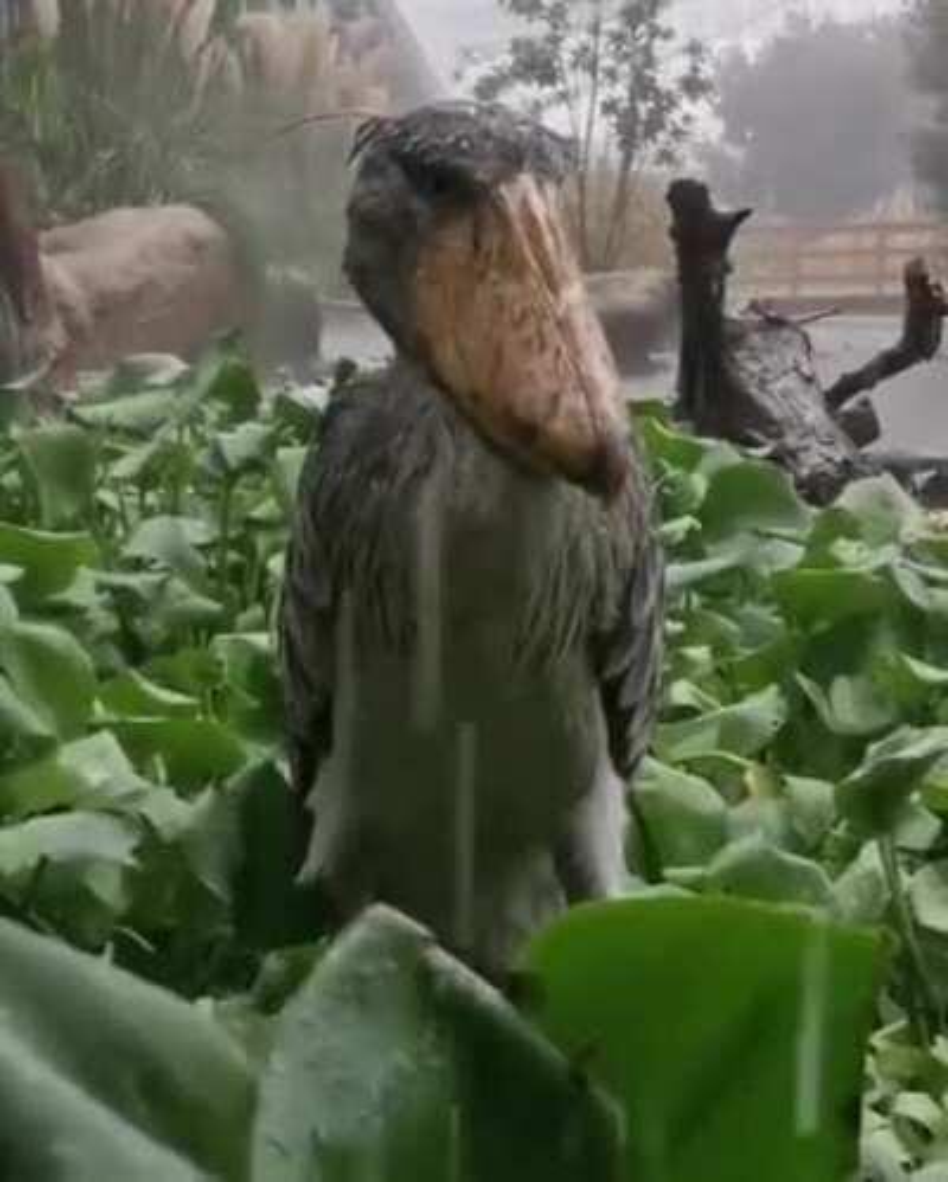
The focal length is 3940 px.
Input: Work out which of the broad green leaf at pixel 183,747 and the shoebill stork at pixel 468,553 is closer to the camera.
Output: The shoebill stork
